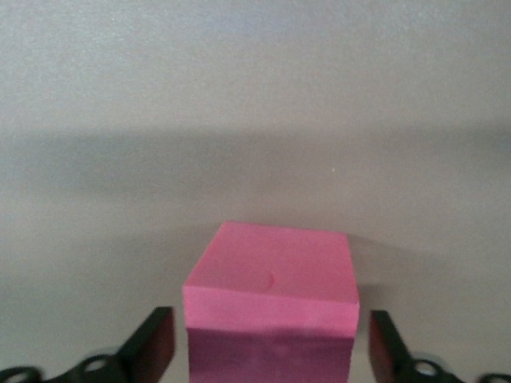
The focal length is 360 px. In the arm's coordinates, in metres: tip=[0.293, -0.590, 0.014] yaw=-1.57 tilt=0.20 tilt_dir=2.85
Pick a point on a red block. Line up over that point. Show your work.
Red block: pixel (269, 288)
Spot straight below the gripper: (272, 330)
Error right in the picture ≈ 0.004 m
Error up in the picture ≈ 0.039 m
Picture right, in the arm's axes = (cos(yaw), sin(yaw)) = (cos(-1.57), sin(-1.57)) = (0.001, -1.000)
Picture up, in the arm's axes = (-sin(yaw), cos(yaw)) = (1.000, 0.001)
Move = error right × picture right + error up × picture up = 0.004 × (0.001, -1.000) + 0.039 × (1.000, 0.001) = (0.039, -0.004) m
New position = tip + move = (0.293, -0.590) + (0.039, -0.004) = (0.332, -0.594) m
Distance to move = √(0.039² + (-0.004)²) = 0.039 m
Lined up already (within 0.02 m)? 0.039 ≥ 0.02, so no
